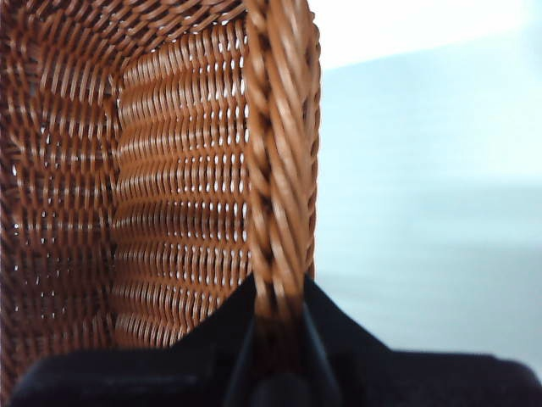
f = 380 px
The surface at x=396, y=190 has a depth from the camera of 30.6 cm.
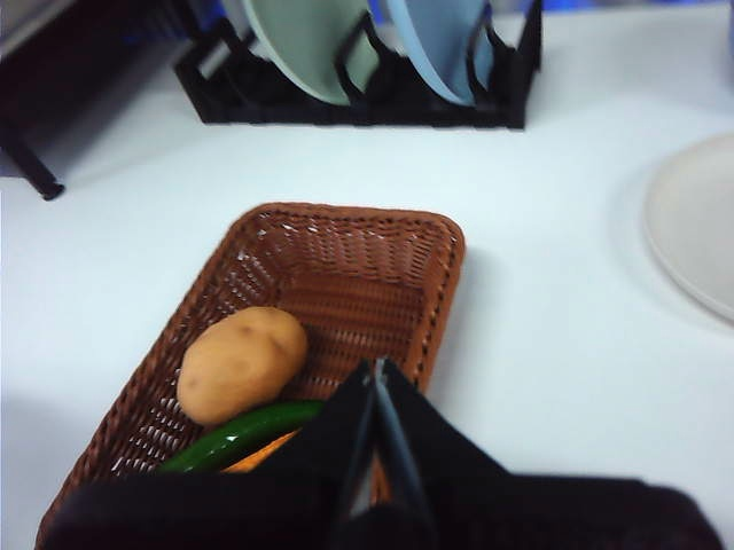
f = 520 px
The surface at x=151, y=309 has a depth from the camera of 49.6 cm.
